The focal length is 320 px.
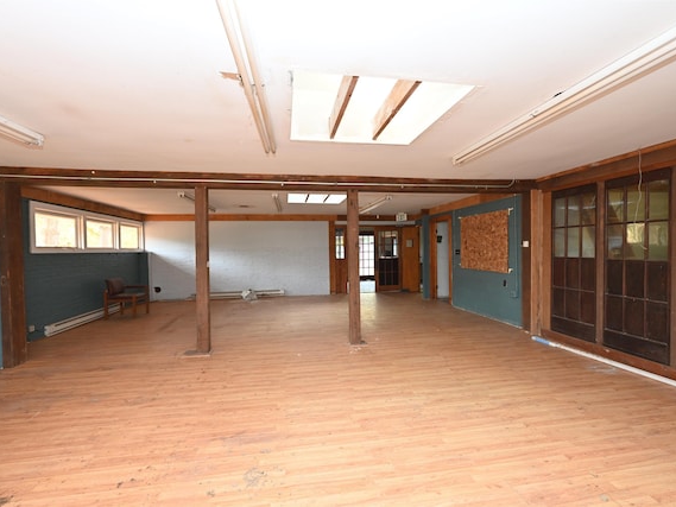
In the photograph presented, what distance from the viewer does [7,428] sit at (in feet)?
8.04

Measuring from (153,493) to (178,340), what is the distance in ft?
10.8

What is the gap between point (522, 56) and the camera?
167 centimetres

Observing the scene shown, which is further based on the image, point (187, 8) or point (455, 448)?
point (455, 448)

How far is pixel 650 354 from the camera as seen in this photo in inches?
131

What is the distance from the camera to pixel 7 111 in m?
2.25

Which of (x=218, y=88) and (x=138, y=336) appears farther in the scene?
(x=138, y=336)

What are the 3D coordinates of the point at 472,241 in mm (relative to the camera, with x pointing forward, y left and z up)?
(6568, -2760, 243)

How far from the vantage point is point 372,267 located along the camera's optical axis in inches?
410

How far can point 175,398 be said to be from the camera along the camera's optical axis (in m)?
2.92

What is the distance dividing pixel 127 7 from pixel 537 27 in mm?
1789

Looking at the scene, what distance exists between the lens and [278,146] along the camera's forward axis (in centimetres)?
308

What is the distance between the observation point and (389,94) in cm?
245

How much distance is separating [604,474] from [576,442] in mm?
310

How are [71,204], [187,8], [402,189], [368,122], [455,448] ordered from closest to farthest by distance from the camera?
[187,8] → [455,448] → [368,122] → [402,189] → [71,204]

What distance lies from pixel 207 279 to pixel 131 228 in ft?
16.9

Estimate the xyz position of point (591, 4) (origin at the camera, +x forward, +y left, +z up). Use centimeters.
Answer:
(132, -105, 103)

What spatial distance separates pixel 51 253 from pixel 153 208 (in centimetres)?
229

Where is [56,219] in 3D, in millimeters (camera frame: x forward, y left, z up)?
(5517, 4881, 596)

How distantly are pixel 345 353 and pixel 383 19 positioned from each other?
362 centimetres

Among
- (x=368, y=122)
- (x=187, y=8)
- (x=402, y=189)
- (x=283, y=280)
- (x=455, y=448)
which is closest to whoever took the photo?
(x=187, y=8)

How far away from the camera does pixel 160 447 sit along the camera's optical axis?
220 centimetres

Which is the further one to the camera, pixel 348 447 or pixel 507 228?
pixel 507 228
